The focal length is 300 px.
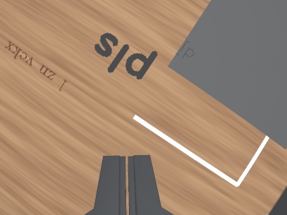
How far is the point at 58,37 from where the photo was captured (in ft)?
0.507

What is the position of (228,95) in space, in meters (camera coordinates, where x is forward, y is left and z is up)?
(0.156, -0.046, 0.006)

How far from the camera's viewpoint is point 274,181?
156mm

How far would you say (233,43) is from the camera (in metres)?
0.157

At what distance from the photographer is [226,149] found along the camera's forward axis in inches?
6.13

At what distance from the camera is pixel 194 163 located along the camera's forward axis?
0.155 meters

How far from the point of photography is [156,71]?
15.5cm

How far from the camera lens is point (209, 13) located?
0.157 metres

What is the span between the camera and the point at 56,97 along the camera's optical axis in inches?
6.06

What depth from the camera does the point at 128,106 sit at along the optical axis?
0.155 m
